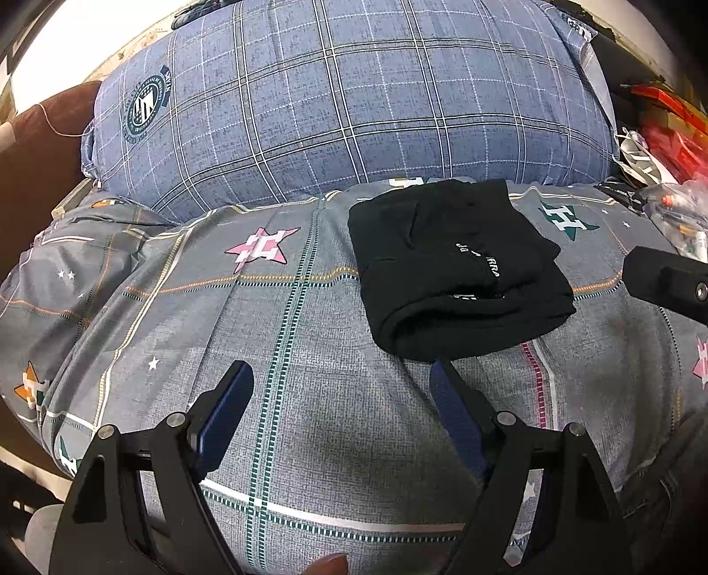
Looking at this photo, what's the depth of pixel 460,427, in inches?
Approximately 3.1 in
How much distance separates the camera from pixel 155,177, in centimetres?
Approximately 43.2 cm
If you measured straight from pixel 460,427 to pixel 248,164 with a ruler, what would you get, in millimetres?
Approximately 485 mm
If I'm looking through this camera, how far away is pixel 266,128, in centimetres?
Approximately 39.6 cm
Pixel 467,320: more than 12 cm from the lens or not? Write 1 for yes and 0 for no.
1
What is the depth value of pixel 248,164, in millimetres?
Approximately 427 mm
